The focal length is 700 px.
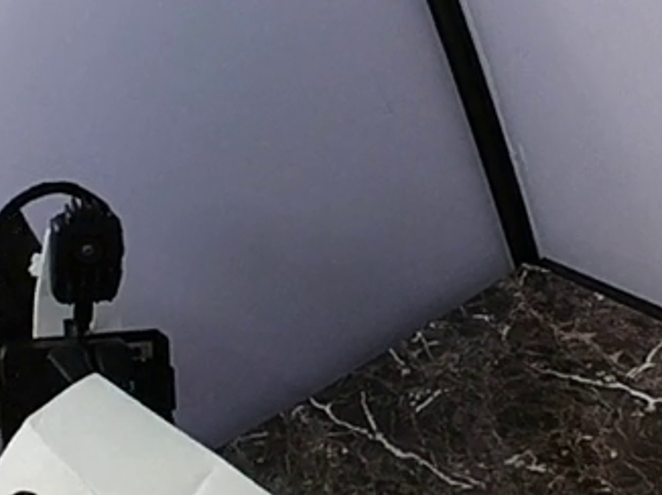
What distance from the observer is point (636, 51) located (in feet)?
1.98

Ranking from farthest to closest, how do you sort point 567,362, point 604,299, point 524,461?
point 604,299 > point 567,362 > point 524,461

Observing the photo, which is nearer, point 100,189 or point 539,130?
point 100,189

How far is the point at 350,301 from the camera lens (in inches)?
35.11

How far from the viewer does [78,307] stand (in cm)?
35.8

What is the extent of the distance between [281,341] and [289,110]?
0.28m

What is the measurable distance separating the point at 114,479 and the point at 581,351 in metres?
0.60

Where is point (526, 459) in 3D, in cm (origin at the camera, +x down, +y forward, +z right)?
(20.4, 62.6, 18.4)

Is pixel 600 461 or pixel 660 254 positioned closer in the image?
pixel 600 461

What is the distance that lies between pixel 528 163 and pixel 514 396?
32.2 cm

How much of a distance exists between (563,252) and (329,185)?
1.084 ft

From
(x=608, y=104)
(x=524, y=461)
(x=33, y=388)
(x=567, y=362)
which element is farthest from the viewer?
(x=567, y=362)

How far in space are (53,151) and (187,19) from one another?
0.21 m

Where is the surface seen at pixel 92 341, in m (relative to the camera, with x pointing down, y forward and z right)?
(0.052, 0.358, -0.128)

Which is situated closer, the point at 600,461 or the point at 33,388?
the point at 33,388

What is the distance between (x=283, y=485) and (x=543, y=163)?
499 mm

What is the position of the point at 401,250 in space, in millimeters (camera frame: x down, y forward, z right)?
(4, 905, 91)

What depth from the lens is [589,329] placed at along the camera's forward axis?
75.2cm

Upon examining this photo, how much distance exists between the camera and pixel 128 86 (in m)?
0.73

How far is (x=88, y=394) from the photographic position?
0.29 metres

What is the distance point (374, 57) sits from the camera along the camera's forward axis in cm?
83.0

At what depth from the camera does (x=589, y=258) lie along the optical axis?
85.0 centimetres

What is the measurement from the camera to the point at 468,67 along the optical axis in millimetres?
864
